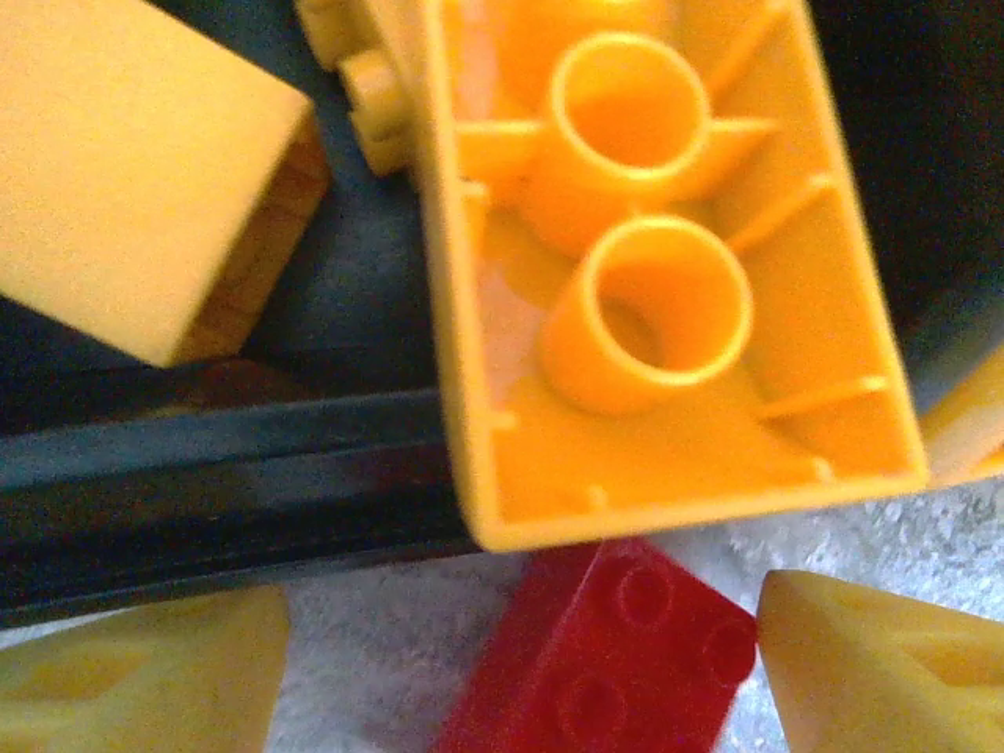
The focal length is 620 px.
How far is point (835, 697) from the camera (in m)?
0.071
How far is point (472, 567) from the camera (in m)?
0.104
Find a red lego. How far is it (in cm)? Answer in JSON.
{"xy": [615, 654], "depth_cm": 8.5}
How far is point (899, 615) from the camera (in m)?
0.073
